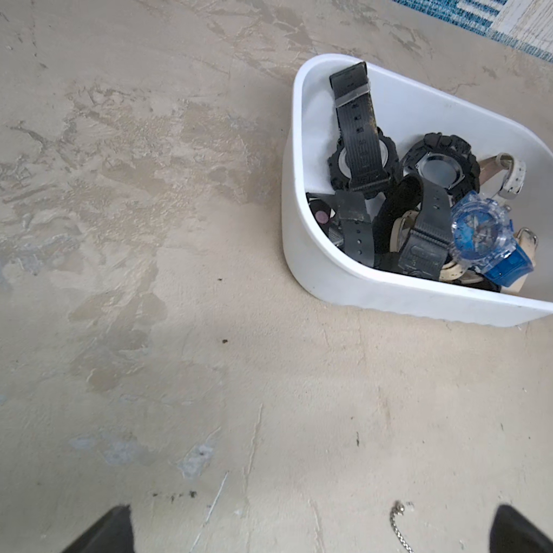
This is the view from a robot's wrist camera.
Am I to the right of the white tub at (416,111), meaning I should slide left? no
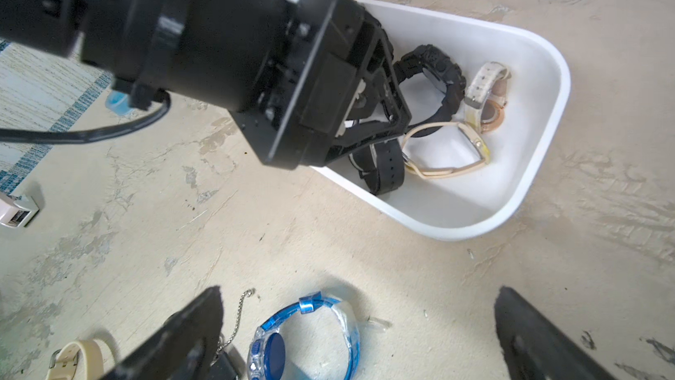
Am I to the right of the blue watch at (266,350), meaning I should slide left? yes
